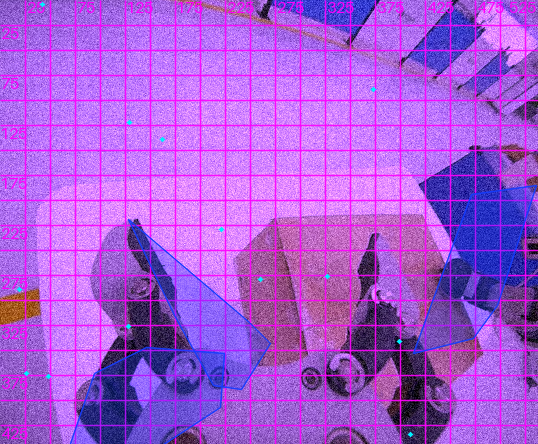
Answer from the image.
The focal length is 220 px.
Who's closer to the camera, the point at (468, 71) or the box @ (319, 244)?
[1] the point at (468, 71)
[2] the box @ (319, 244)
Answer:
[2]
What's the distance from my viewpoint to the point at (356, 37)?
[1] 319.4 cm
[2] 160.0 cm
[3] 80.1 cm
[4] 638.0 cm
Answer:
[1]
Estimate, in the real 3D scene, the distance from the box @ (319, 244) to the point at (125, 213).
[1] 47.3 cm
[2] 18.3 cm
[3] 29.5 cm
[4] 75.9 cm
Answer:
[3]
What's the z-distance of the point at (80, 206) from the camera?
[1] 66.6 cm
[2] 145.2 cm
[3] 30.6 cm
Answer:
[3]
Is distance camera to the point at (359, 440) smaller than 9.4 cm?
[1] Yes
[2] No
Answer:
[1]
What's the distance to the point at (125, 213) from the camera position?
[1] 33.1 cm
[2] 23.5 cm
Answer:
[1]
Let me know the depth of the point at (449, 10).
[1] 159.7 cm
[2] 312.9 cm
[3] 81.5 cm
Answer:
[2]
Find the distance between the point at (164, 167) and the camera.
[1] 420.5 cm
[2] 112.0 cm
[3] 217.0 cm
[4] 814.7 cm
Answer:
[2]
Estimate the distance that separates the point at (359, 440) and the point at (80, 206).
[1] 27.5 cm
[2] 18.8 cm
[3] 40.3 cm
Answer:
[3]
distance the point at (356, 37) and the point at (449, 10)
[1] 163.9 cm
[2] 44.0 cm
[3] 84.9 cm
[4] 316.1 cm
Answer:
[1]
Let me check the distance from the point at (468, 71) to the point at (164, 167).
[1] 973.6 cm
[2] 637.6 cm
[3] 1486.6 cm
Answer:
[2]
